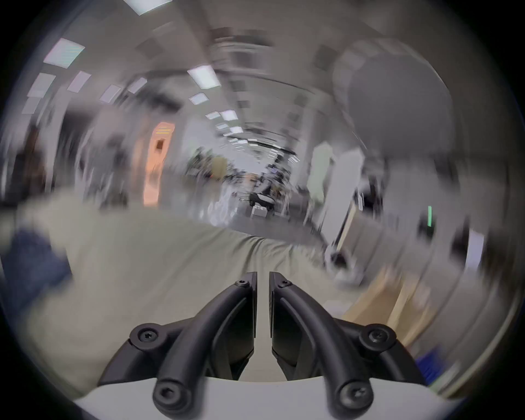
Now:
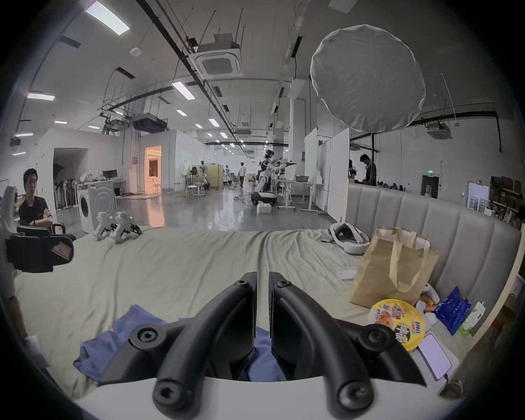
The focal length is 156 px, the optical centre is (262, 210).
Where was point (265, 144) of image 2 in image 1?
[274, 148]
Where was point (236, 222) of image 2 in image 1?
[228, 218]
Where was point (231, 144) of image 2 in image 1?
[241, 141]
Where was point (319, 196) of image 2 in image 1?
[316, 214]
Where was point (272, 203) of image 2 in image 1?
[269, 207]
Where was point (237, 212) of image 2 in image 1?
[231, 207]
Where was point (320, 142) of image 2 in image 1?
[331, 160]
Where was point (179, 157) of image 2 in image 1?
[187, 142]
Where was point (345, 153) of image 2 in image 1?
[354, 178]
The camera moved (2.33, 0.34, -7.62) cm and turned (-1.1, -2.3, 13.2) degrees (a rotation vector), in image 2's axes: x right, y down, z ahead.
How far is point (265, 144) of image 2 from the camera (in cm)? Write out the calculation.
Same point in image 1: (274, 148)
Lens distortion: small
Corrected for the turn = (274, 148) rotated by (1.1, 2.3, -13.2) degrees = (265, 143)
Disparity in y = 143 − 144 = -1 px, too small to triangulate
Depth by eye ≈ 659.0 cm
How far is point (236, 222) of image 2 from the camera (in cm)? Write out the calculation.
Same point in image 1: (228, 218)
Lens distortion: small
Corrected for the turn = (228, 218) rotated by (1.1, 2.3, -13.2) degrees = (237, 222)
Disparity in x = 237 − 236 = 1 px, too small to triangulate
Depth by eye ≈ 290.6 cm
